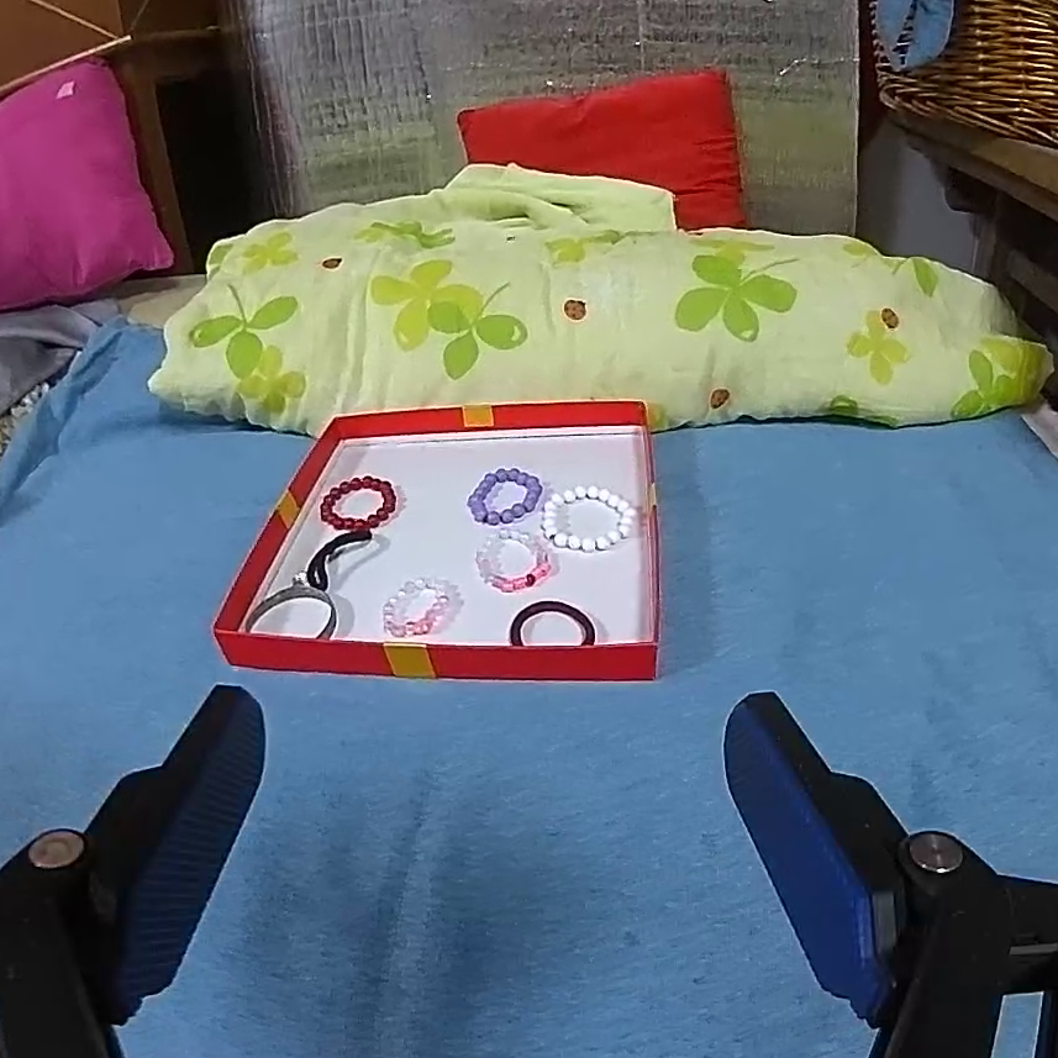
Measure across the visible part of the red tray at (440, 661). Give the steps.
True size ≈ 27.9 cm
Edges: (257, 540), (658, 540)
Apparent size = 658 − 257 = 401 px
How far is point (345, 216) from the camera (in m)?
0.809
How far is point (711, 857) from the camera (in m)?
0.311
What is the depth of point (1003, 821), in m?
0.290
